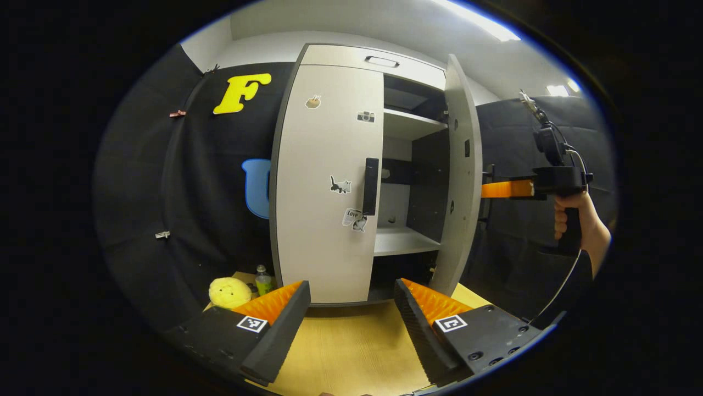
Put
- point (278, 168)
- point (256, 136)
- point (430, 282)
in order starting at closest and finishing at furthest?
point (278, 168) < point (430, 282) < point (256, 136)

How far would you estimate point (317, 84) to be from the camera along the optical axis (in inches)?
14.72

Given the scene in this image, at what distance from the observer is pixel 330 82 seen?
0.379 m

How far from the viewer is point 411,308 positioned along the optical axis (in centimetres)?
9.4

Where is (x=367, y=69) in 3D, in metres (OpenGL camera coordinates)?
(0.053, 0.457, -0.393)

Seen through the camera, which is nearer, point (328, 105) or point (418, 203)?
point (328, 105)

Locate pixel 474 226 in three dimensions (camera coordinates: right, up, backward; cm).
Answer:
(30.6, -7.1, -35.1)

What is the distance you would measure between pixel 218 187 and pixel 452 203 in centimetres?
96.4

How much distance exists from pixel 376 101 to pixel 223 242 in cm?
96.4

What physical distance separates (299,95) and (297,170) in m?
0.232

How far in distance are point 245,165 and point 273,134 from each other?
0.207m

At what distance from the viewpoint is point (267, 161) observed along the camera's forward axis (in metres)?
0.714

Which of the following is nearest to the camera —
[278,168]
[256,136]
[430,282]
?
[278,168]

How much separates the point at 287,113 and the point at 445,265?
652 millimetres

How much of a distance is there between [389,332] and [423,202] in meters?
0.598

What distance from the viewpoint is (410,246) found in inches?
20.89

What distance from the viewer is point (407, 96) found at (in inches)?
21.88

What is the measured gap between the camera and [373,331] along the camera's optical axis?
0.468 meters

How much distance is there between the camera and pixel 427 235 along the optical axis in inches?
24.78

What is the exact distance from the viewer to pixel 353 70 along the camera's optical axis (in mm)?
385

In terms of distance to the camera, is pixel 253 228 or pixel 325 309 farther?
pixel 253 228

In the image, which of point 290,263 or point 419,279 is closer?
point 290,263

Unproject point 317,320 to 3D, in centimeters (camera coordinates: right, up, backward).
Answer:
(-12.0, -51.0, -50.7)
